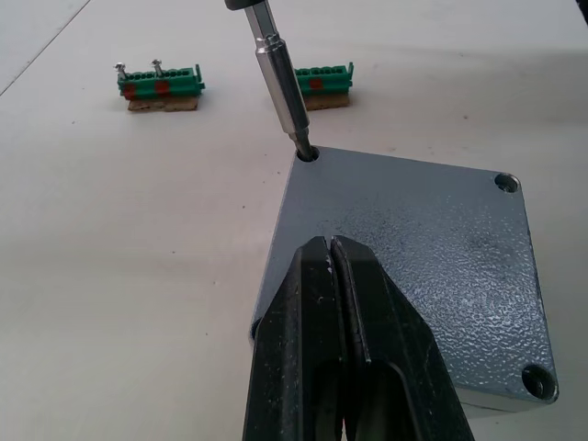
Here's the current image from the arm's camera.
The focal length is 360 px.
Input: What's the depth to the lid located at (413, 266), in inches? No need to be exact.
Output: 4
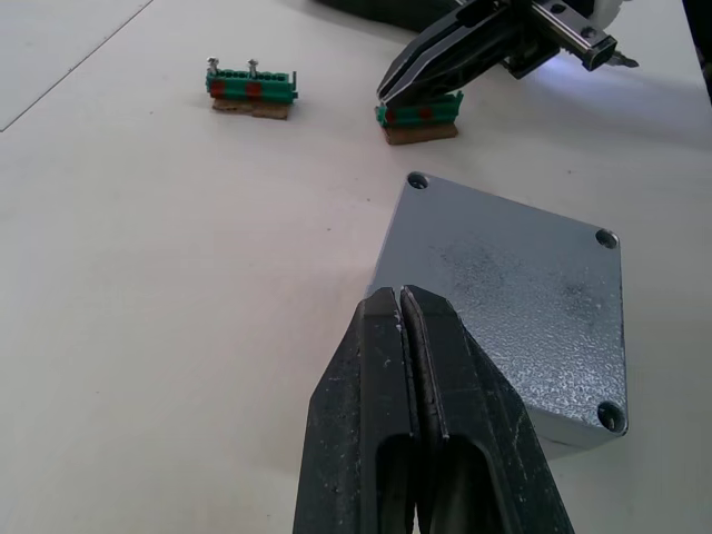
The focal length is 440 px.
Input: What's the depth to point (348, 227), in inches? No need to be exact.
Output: 7
